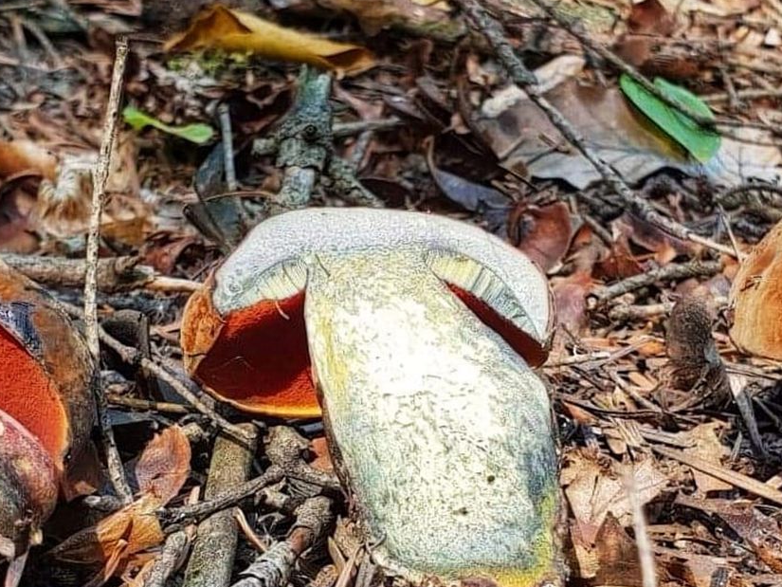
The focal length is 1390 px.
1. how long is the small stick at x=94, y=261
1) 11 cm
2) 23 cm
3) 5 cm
1) 11 cm
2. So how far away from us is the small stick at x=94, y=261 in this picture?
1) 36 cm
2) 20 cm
1) 36 cm
